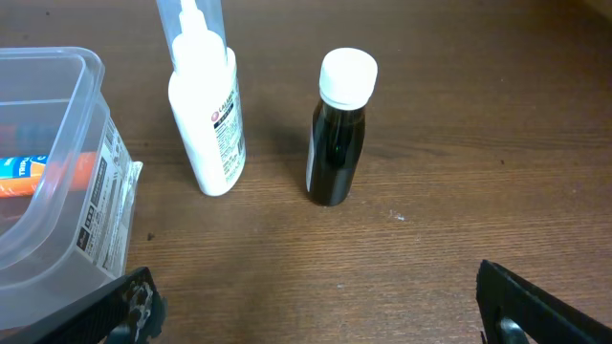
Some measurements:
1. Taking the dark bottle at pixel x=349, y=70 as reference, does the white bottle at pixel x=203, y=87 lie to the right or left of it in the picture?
left
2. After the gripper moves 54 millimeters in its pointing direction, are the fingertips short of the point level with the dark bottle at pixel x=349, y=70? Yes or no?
yes
